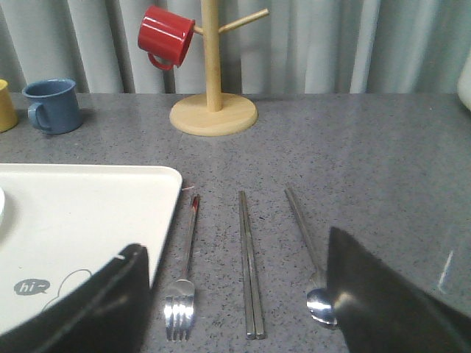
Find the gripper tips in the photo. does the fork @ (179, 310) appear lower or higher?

Lower.

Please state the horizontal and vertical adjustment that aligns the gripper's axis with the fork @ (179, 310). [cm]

Left: 4.9 cm / down: 14.8 cm.

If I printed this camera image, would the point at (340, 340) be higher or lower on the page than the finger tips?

Lower.

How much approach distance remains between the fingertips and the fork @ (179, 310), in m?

0.146 m.

